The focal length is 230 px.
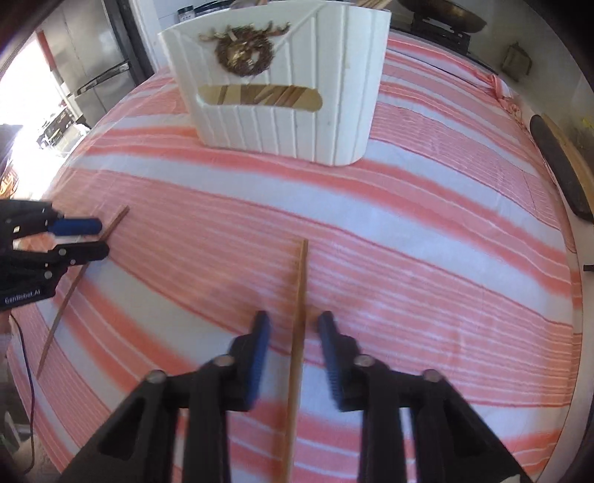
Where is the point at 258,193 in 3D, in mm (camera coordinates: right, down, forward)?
(-25, -46, 159)

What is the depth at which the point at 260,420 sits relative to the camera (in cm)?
10.2

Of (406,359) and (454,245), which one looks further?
(454,245)

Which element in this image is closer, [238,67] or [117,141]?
[238,67]

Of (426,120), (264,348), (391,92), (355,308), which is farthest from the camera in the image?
(391,92)

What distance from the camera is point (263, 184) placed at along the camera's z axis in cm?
16.2

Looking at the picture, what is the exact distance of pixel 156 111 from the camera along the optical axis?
0.235 metres

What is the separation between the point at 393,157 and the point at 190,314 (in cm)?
19.7

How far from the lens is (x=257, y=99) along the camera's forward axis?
5.01 inches

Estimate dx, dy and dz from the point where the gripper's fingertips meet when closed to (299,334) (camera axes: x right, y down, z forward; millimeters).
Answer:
(3, 7, -8)

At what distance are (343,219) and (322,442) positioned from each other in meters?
0.139

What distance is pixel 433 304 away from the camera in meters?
0.123

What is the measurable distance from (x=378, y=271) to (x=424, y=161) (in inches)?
4.72

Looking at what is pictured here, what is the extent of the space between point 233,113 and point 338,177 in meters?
0.094

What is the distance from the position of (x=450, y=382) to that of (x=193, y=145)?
286mm

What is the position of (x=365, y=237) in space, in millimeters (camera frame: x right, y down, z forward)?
(47, -12, 142)

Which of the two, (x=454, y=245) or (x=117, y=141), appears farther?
(x=117, y=141)

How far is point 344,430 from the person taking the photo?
0.322ft

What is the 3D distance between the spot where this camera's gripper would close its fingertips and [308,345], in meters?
0.018

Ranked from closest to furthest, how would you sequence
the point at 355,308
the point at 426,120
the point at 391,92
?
the point at 355,308 < the point at 426,120 < the point at 391,92

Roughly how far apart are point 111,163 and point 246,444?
0.320 meters

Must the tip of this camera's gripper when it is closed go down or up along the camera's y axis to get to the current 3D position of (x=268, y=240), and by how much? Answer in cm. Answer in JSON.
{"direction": "up", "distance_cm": 4.7}

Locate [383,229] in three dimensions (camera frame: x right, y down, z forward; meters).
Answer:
(0.060, -0.018, 0.143)

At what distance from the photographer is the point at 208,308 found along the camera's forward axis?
128 millimetres

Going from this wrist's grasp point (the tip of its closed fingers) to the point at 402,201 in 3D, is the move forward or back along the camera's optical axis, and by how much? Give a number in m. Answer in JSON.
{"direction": "forward", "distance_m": 0.022}

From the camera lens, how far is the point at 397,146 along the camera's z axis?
0.175 metres

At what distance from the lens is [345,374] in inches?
2.82
